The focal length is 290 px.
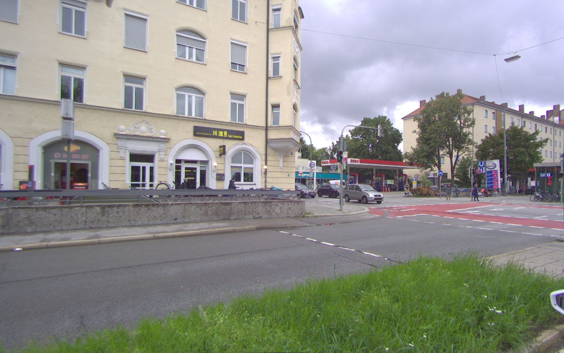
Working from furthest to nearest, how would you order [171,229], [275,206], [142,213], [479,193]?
[479,193] > [275,206] > [142,213] > [171,229]

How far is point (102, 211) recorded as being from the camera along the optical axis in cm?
910

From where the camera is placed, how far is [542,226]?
1026 cm

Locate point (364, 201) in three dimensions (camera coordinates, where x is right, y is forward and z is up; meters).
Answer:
(6.43, 23.31, -1.74)

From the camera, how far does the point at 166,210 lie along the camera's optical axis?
10.0 m

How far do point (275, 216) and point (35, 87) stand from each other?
45.8 feet

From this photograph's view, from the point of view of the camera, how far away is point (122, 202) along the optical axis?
9343 millimetres

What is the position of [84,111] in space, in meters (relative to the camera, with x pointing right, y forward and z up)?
(-10.87, 15.72, 3.50)

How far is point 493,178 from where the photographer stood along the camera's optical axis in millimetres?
41525

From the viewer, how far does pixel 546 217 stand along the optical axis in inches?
512

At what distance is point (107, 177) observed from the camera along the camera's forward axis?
1629 cm

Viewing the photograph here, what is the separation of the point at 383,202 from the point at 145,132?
17.2 metres

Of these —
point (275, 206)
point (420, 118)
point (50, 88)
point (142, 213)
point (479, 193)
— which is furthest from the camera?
point (420, 118)

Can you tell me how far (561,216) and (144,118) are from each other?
2225cm

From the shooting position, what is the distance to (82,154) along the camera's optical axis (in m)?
16.0

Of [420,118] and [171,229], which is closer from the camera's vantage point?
[171,229]

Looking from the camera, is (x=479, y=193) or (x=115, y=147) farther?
(x=479, y=193)

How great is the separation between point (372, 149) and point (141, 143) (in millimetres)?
63977

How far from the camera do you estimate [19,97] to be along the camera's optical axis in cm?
1430

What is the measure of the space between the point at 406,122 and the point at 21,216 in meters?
70.4

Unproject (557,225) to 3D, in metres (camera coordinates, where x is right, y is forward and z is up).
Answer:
(9.83, 10.40, -1.63)

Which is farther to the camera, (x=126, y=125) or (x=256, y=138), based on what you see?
(x=256, y=138)

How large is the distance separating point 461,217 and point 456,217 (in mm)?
239
